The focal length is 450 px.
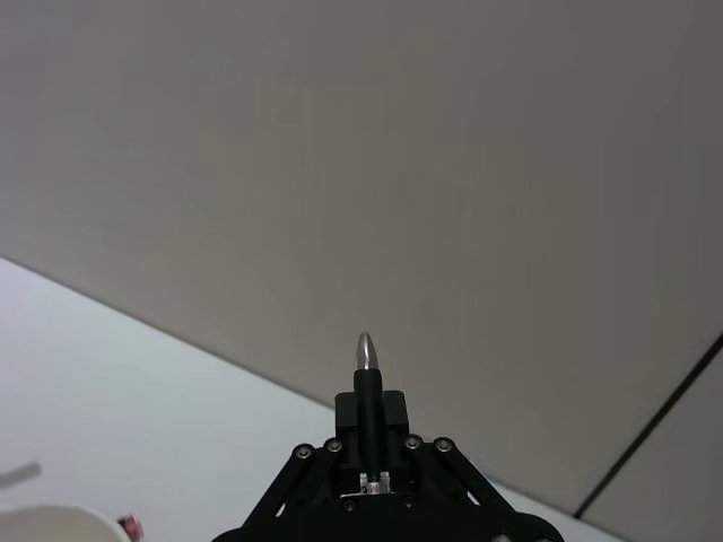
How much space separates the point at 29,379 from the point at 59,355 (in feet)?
0.089

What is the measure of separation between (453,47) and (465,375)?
7.47 inches

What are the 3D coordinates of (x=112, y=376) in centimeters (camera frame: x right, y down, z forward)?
(-19.7, 8.5, 35.5)

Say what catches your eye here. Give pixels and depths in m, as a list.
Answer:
- slim black pen (364, 377): 0.157 m

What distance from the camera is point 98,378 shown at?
1.156 ft

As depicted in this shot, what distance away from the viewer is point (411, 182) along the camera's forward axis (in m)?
0.229

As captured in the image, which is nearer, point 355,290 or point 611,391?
point 611,391

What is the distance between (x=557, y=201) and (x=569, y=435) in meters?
0.154

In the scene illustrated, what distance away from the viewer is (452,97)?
0.651 ft

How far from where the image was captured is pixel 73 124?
33.1 cm

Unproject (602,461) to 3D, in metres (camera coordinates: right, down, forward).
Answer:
(0.150, 0.116, 0.269)

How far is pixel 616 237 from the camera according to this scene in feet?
0.649

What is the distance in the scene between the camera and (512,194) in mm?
209

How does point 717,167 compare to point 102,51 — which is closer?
point 717,167

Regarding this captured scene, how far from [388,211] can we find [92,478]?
0.867 ft

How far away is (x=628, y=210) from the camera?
190mm

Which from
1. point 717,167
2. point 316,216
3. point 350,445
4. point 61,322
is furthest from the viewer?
point 61,322

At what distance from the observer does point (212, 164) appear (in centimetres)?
28.7
